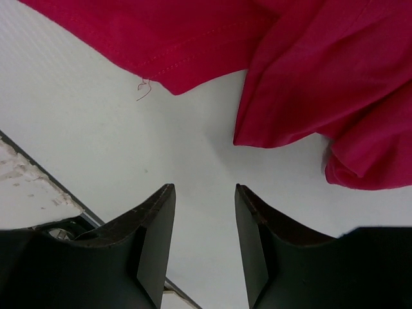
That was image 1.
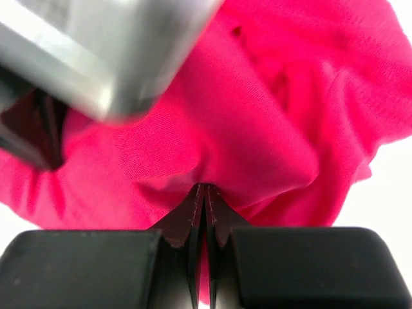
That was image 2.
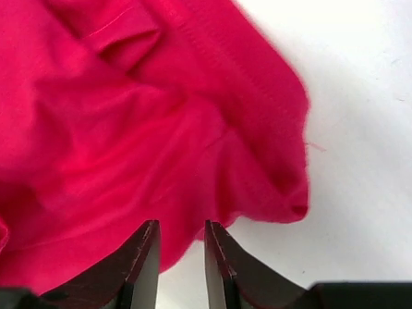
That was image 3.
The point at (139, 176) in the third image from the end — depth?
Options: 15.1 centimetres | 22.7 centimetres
22.7 centimetres
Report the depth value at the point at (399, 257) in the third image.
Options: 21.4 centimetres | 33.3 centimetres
21.4 centimetres
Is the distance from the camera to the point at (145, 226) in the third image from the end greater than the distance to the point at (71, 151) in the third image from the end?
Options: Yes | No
No
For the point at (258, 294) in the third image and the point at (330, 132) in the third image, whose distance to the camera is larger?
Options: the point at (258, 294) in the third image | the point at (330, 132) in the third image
the point at (330, 132) in the third image
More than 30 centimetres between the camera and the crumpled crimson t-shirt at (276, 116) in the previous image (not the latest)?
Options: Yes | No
No
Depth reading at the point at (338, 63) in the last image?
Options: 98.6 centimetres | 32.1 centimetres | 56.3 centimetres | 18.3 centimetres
18.3 centimetres
